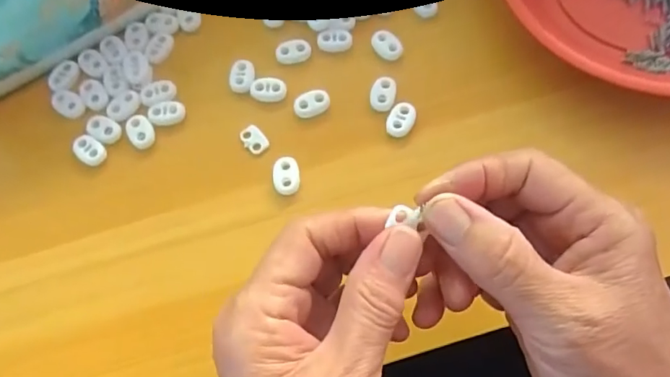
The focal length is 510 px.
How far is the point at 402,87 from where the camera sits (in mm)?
318

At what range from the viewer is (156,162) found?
0.307 m

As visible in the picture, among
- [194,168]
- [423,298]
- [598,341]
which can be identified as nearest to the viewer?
[598,341]

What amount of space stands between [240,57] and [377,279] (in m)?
0.201

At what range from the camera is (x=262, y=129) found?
31.0 centimetres

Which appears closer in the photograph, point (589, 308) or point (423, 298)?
point (589, 308)

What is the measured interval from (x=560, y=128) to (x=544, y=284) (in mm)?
160

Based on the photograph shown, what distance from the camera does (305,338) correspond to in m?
0.186

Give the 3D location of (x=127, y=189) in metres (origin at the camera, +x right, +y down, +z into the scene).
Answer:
(-0.124, 0.001, 0.304)

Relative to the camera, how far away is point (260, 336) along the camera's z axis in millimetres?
176

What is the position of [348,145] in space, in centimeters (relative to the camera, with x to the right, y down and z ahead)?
(0.8, -2.6, 30.7)

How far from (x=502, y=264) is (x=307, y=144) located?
0.517 feet

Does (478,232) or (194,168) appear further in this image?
(194,168)

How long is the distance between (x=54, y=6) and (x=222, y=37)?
3.83 inches

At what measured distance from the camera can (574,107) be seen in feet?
1.001

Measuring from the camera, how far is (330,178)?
0.299 m

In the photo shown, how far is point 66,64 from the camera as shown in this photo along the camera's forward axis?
1.075 ft

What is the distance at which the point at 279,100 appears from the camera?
0.317 m

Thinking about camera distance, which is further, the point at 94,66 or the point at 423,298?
the point at 94,66

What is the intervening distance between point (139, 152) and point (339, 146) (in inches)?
4.75

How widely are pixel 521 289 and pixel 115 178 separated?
0.239 metres

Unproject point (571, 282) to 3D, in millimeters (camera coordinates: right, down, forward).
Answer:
(84, 33, 180)

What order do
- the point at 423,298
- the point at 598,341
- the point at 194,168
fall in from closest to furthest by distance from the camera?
the point at 598,341
the point at 423,298
the point at 194,168
